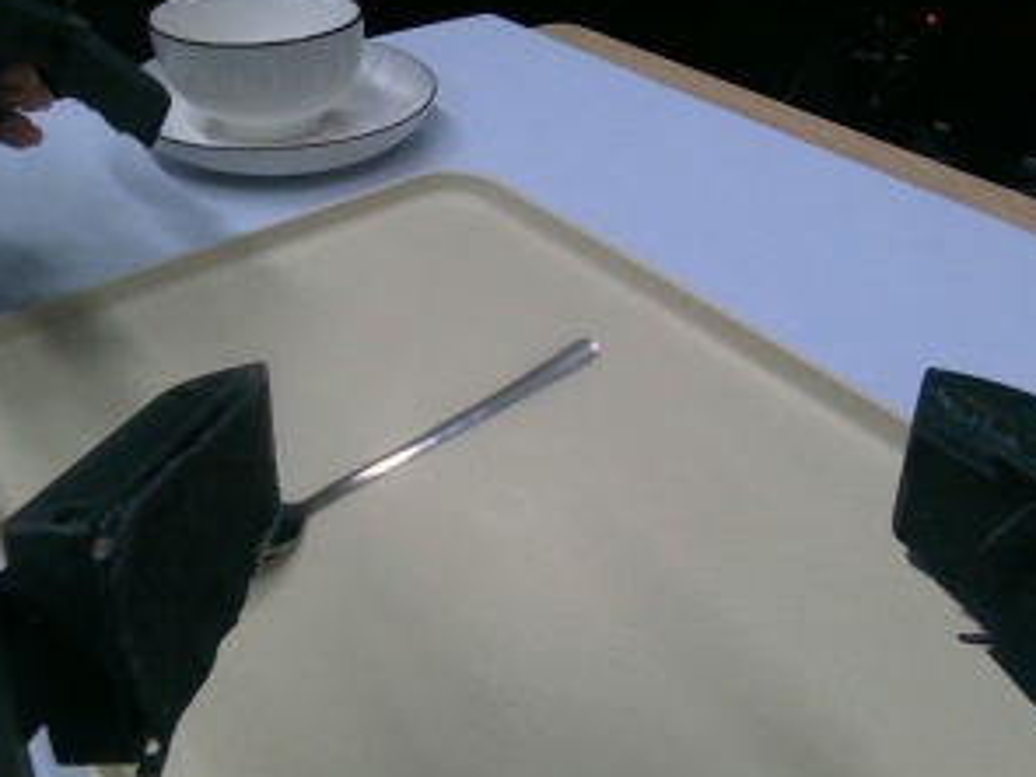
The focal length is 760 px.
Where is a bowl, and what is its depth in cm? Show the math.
Location: (260, 47)
Edge pixels: (159, 63), (358, 63)
Size in pixels = 358 - 159 = 199 px
Actual size ≈ 10.3 cm
Depth = focal length × actual size / size in pixels = 760 × 10.3 / 199 = 39.3 cm
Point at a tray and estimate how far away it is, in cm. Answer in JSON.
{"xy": [610, 607], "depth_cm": 22.5}
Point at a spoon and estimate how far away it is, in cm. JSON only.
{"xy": [579, 351], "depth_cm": 31.4}
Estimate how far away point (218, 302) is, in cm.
32.8
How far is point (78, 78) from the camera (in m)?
0.281
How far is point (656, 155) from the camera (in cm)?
46.5
